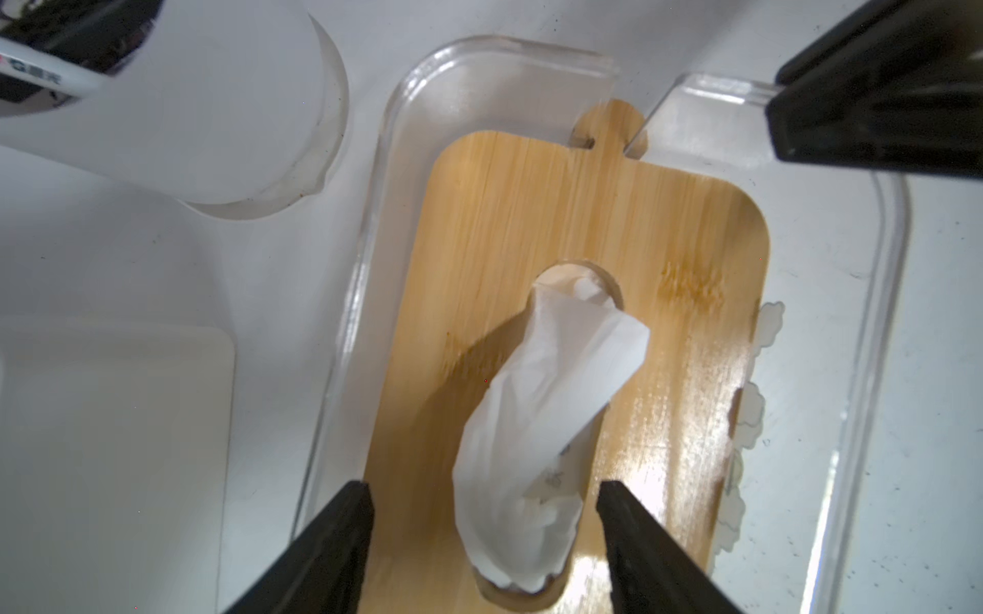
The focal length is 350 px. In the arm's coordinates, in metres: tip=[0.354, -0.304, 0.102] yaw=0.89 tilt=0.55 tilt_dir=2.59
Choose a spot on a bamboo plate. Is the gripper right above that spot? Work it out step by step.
Bamboo plate: at (527, 203)
Spot straight below the gripper: (498, 413)
Gap right in the picture ≈ 0.012 m
Gap up in the picture ≈ 0.079 m
Picture right, in the arm's axes = (cos(yaw), sin(yaw)) = (cos(0.89), sin(0.89)) = (0.629, 0.777)
Picture up, in the arm's axes = (-sin(yaw), cos(yaw)) = (-0.777, 0.629)
Move = gap right · picture right + gap up · picture up = 0.012 · (0.629, 0.777) + 0.079 · (-0.777, 0.629) = (-0.054, 0.059) m
Goal = tip + move = (0.354, -0.304) + (-0.054, 0.059) = (0.300, -0.245) m
Distance to move = √((-0.054)² + 0.059²) = 0.080 m
Lined up (within 0.02 m)? 0.080 ≥ 0.02, so no
